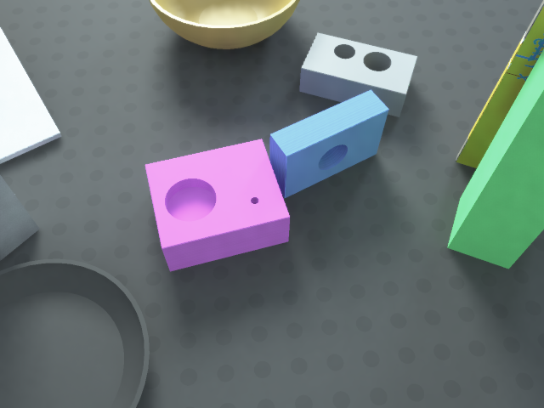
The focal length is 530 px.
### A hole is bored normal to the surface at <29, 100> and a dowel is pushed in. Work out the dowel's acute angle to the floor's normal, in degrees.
17 degrees.

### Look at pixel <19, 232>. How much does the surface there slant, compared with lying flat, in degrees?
90 degrees.

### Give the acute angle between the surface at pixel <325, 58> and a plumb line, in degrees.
90 degrees.

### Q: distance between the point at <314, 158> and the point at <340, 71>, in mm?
100 millimeters.

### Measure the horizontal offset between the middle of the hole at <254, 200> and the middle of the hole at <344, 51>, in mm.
172 millimeters.

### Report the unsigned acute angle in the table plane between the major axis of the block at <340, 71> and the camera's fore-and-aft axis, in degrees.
71 degrees.

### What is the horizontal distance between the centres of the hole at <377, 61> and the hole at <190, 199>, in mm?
202 millimeters.

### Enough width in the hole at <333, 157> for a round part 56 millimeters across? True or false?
False.

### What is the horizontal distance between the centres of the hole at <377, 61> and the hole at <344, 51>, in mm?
29 millimeters.

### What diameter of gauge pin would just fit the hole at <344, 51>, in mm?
18 millimeters.

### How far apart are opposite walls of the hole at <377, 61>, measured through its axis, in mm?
24 millimeters.

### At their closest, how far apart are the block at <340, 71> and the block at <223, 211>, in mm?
87 millimeters.

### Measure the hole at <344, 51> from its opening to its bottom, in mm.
14 millimeters.

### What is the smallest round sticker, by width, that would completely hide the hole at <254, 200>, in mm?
6 millimeters.

